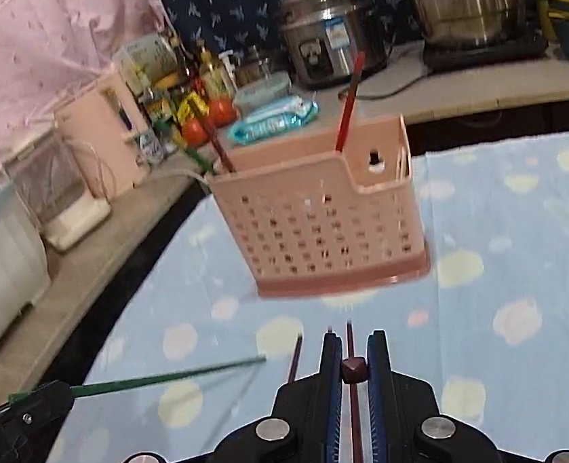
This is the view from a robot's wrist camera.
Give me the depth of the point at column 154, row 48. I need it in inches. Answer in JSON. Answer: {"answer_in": 50.7}
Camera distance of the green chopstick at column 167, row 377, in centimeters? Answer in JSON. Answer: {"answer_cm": 40.2}
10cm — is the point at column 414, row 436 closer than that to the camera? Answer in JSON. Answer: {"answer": true}
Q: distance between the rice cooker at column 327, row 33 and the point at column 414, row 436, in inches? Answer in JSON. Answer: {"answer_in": 39.4}
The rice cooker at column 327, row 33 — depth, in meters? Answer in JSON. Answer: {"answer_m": 0.928}
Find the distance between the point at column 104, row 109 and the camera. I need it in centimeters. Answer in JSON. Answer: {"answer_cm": 81.0}
